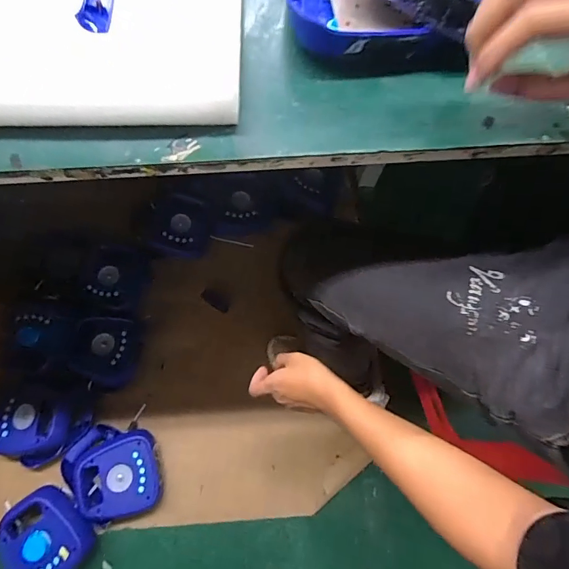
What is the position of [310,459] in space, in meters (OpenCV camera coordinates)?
(0.060, 0.407, 0.967)

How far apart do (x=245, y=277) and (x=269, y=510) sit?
55.4cm

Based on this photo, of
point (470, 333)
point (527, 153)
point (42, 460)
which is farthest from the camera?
point (42, 460)

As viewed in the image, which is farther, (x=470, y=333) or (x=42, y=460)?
(x=42, y=460)

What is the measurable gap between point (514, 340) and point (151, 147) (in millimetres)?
417

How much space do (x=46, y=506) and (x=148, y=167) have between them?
2.798 ft

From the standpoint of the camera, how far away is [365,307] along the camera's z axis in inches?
19.67

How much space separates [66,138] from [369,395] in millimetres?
743

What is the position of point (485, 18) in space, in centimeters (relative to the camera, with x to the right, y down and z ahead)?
(13.7, -18.2, 26.7)

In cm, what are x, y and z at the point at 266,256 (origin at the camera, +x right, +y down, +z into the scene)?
(-5.1, -8.2, 111.1)

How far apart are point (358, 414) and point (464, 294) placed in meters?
0.191

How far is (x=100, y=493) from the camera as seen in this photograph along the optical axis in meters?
0.891

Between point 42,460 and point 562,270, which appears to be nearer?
point 562,270

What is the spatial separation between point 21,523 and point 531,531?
3.195 feet

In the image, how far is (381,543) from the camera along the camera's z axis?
35.82 inches

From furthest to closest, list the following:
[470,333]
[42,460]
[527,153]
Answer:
[42,460], [470,333], [527,153]

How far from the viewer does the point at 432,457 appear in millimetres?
436

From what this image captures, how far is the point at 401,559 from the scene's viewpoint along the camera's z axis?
900 millimetres

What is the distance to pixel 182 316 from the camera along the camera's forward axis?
1.036 metres

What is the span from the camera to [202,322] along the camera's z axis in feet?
3.406

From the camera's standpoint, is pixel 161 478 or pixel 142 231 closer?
pixel 161 478

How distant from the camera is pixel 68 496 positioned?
0.893 metres

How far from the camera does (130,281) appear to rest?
1021 mm
